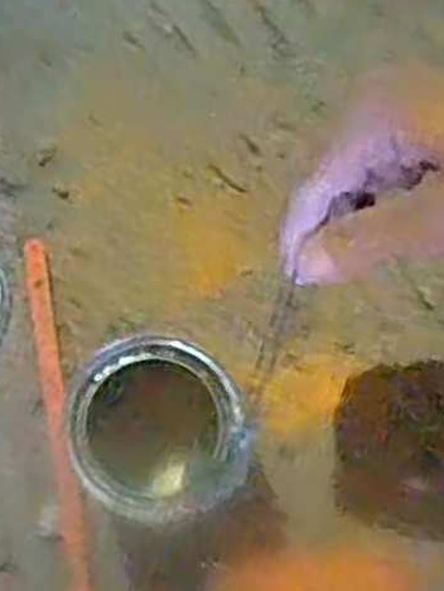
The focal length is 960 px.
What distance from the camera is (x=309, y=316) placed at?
1.836ft

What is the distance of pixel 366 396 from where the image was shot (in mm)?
556

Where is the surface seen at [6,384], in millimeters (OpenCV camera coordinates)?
(-123, 51, 543)

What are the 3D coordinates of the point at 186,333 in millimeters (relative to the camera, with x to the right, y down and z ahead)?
(-21, 21, 551)

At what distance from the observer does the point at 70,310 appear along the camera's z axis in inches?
21.69

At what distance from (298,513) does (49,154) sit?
10.07 inches

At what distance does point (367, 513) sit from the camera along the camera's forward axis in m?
0.541

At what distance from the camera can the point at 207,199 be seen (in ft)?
1.874

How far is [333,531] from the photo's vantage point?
53.9 centimetres

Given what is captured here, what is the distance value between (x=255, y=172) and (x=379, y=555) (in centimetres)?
22.5

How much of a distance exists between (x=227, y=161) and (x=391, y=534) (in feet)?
0.751

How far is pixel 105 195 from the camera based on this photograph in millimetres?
574

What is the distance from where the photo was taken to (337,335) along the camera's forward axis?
0.560 metres

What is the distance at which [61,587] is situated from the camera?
1.725ft

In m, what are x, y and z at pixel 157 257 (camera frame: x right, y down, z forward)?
(-0.039, -0.023, 0.566)
